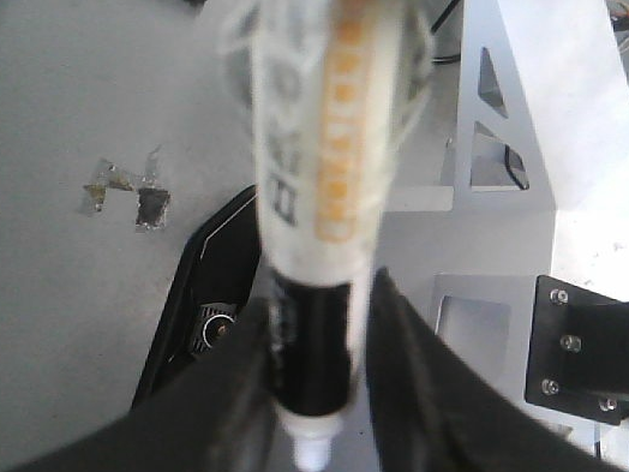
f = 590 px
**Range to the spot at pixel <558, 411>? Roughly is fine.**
~323 mm.

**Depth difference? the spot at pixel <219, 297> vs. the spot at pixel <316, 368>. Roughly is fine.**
~917 mm.

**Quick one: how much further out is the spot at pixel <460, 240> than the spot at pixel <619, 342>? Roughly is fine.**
~255 mm.

